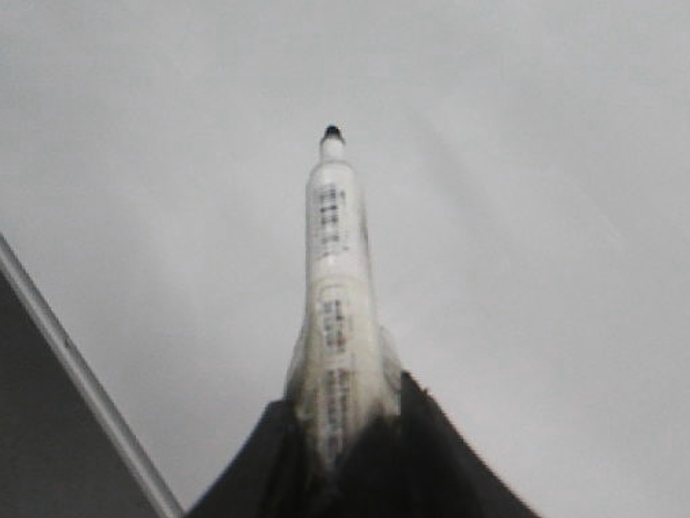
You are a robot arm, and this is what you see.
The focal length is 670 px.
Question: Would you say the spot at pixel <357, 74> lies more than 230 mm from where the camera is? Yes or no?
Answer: Yes

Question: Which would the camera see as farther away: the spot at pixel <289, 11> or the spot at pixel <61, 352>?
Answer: The spot at pixel <61, 352>

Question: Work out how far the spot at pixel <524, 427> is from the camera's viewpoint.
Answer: 291 mm

